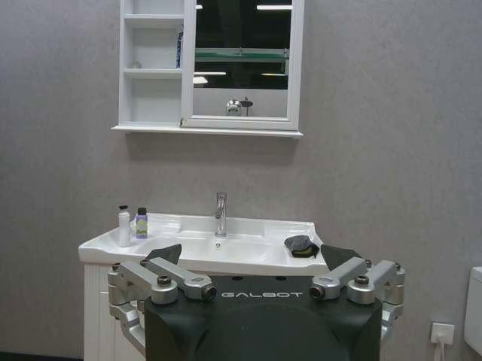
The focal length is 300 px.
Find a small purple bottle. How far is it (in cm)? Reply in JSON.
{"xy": [141, 218], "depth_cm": 116.8}
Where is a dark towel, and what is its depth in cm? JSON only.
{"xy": [302, 247], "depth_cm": 103.3}
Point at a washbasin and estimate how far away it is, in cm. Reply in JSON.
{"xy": [251, 248], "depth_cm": 120.7}
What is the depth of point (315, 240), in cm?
114.6
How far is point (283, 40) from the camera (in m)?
1.175
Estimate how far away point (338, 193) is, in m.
1.291
